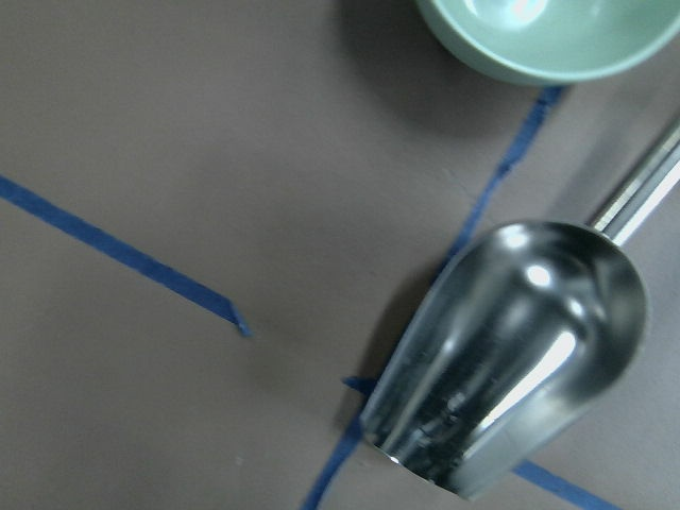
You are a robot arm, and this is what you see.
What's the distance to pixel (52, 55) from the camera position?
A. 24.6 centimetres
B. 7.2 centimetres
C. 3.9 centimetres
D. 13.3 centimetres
A
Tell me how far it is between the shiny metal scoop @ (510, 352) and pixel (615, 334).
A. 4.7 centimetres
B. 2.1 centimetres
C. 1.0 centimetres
A
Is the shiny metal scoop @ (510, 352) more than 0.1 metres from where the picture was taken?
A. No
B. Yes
B
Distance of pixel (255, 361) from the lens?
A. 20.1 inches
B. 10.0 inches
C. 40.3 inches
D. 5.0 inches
B
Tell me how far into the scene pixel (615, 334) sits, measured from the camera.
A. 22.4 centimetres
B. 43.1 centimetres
A
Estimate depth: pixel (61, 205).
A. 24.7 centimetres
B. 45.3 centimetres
A
